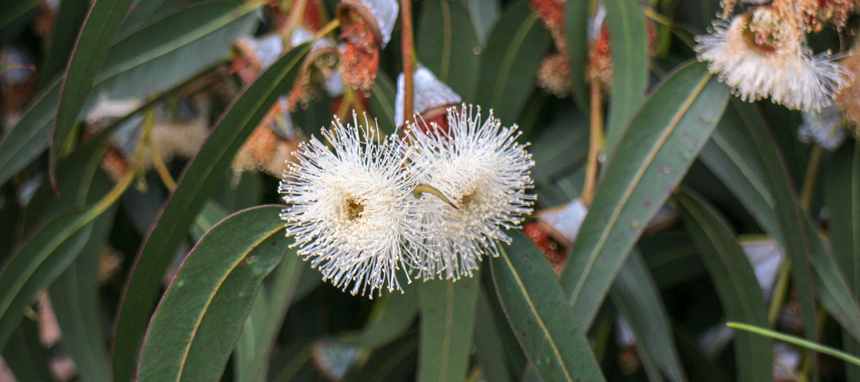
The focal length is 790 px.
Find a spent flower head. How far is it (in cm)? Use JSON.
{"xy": [769, 61], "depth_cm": 20.6}
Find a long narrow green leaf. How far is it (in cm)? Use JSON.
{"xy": [640, 182], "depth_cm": 20.4}
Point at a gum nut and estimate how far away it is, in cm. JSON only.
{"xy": [424, 94], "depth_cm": 20.4}
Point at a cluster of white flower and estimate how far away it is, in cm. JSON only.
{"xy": [407, 199], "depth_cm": 18.1}
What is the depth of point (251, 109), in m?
0.21
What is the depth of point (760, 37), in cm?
20.7
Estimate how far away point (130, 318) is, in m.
0.21
